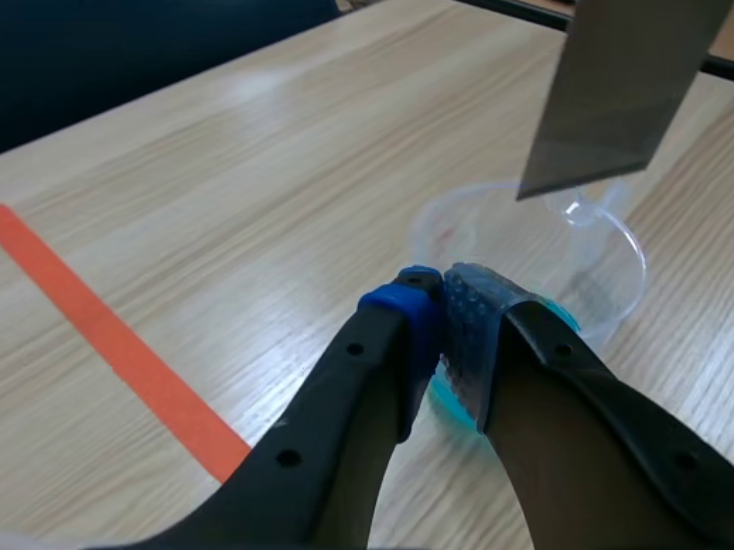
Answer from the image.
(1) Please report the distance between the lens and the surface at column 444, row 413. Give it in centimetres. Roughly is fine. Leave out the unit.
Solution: 27
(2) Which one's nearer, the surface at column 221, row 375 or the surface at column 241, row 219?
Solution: surface at column 221, row 375
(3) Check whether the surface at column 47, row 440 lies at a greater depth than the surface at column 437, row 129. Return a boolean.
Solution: false
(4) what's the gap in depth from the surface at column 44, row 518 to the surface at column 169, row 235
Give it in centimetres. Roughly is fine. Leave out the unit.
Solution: 13
